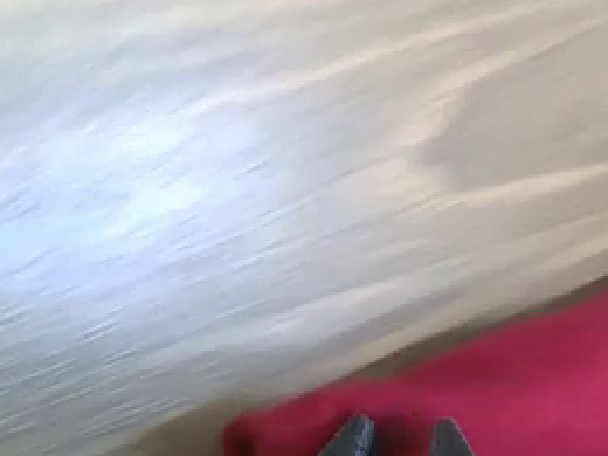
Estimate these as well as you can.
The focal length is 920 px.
point [22, 403] camera range: 14.0 centimetres
farther from lens, point [284, 29] or point [71, 450]: point [284, 29]
point [394, 190] depth from viewpoint: 18.5 centimetres
distance between point [71, 450] and point [284, 29]: 8.2 centimetres
camera range to point [363, 258]: 17.9 centimetres
